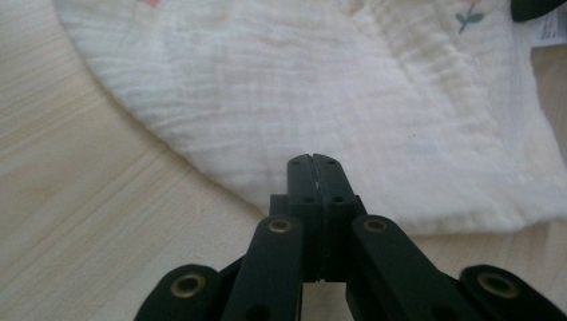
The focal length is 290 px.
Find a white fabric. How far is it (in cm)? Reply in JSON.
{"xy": [262, 82], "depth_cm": 12.7}
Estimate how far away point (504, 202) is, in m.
0.104
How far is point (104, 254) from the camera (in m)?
0.106
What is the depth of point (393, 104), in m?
0.130
